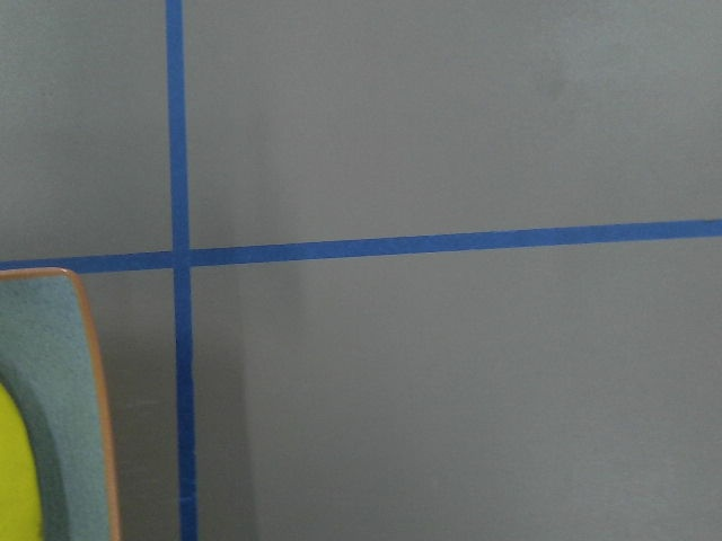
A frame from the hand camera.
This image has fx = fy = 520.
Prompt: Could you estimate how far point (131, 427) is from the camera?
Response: 30.1cm.

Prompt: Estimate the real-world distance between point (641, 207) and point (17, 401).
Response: 35.3cm.

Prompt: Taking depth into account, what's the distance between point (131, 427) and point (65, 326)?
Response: 8.3cm.

